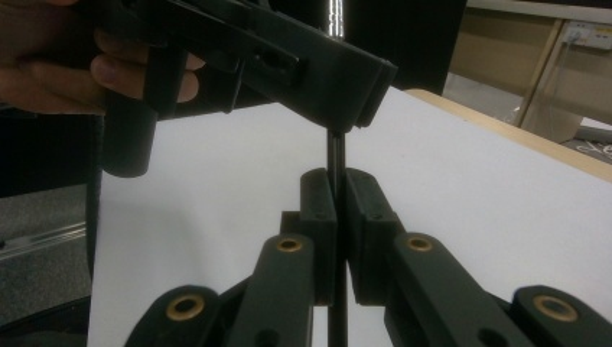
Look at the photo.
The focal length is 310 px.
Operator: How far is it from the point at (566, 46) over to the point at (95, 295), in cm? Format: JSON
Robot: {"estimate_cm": 166.3}
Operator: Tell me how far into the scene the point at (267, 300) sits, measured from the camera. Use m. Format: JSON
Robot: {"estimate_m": 0.053}
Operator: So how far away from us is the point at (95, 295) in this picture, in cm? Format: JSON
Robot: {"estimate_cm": 22.4}
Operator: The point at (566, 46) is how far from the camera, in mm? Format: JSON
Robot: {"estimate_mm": 1234}
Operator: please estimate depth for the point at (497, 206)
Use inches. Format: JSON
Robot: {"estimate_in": 12.1}
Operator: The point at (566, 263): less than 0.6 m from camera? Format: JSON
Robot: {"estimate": true}
